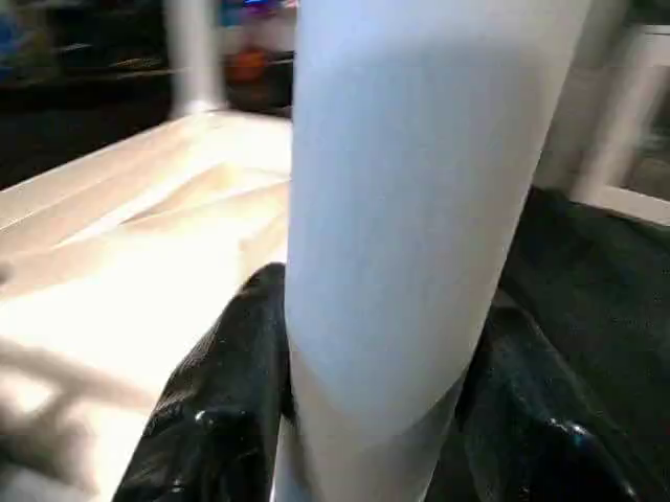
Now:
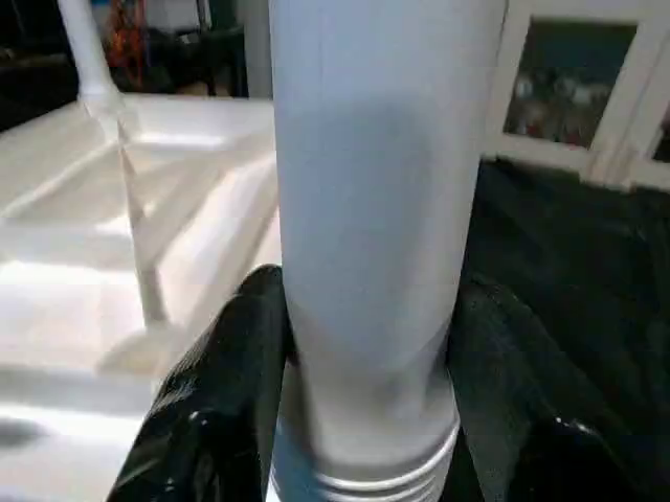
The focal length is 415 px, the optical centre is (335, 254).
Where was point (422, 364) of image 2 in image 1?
moved
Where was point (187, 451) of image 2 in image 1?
on the gripper
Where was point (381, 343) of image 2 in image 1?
moved
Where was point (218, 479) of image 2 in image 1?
on the gripper
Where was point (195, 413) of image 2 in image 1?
on the gripper
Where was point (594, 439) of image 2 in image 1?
on the gripper
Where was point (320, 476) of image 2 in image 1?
out of view
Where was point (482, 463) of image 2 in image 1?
on the gripper
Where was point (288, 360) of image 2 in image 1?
on the gripper
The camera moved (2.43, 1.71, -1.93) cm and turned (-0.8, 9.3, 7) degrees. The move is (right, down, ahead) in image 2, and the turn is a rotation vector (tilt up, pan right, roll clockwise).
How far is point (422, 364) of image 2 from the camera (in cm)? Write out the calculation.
Same point in image 1: it moved, so can't triangulate
Depth by eye ≈ 7.1 cm
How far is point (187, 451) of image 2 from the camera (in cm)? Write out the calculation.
Same point in image 1: it moves with the camera, so can't triangulate
Depth by eye ≈ 4.2 cm
